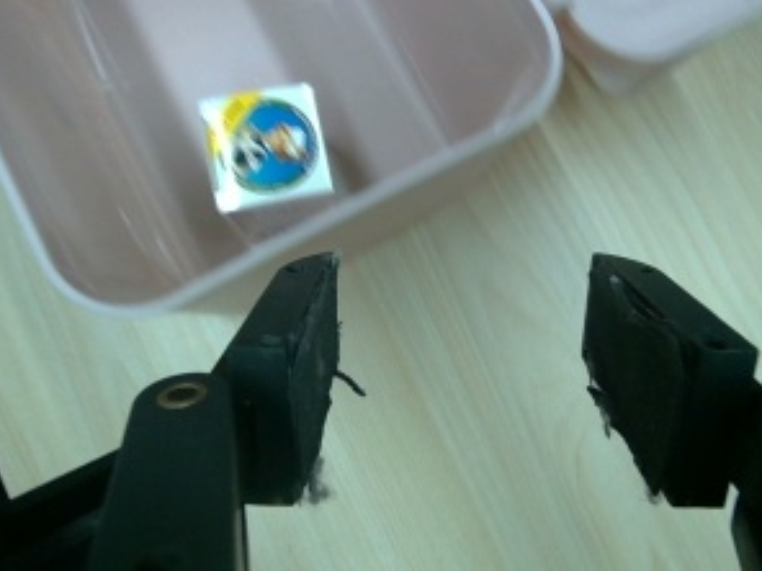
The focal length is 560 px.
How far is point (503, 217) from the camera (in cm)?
28.6
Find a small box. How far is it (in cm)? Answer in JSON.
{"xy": [263, 140], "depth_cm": 23.8}
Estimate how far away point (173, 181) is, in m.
0.271
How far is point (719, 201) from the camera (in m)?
0.299
